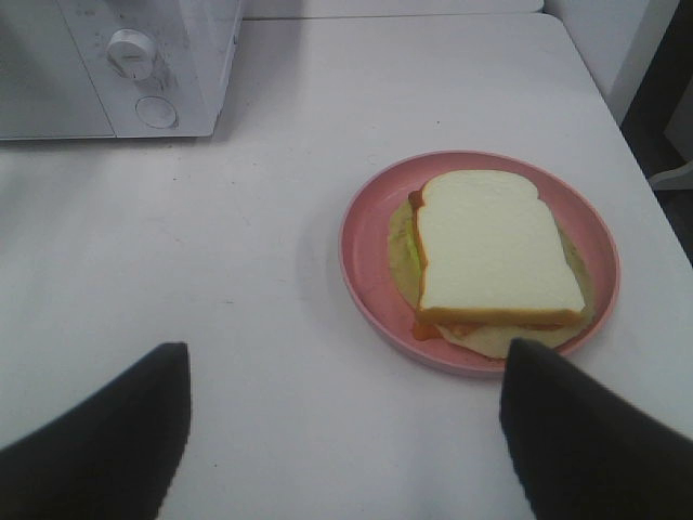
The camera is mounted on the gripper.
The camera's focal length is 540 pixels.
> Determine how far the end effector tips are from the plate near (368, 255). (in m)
0.302
